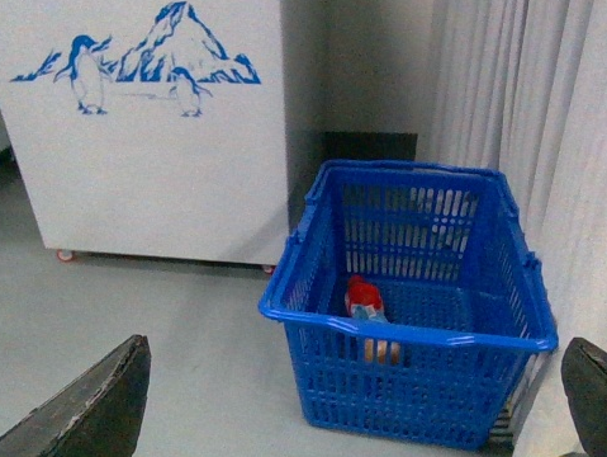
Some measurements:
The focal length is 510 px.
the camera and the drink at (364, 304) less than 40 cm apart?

no

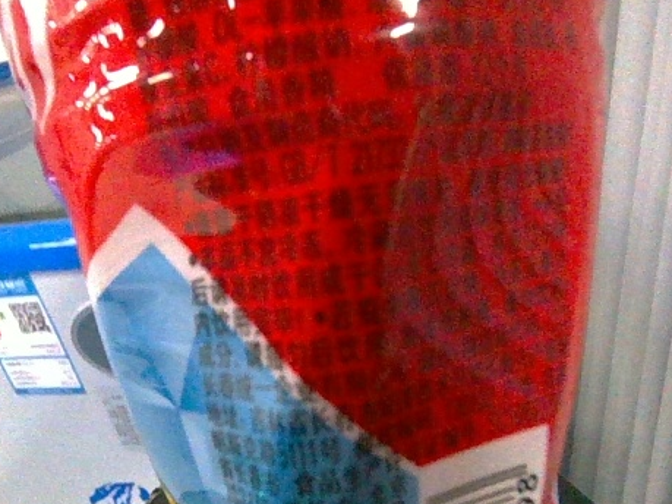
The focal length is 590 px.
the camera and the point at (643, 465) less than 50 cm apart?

no

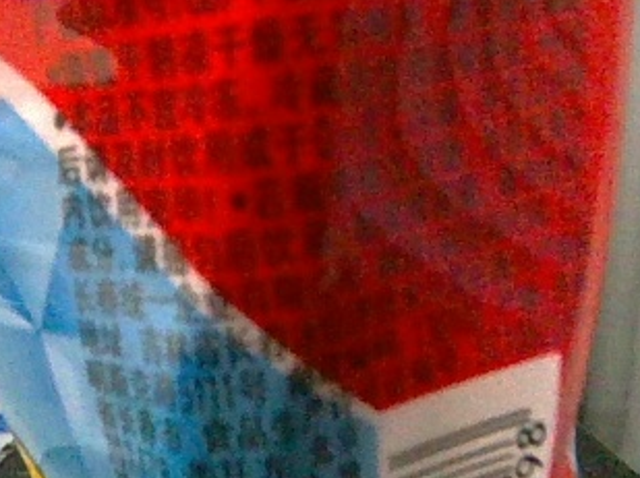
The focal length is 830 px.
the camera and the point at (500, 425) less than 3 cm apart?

no

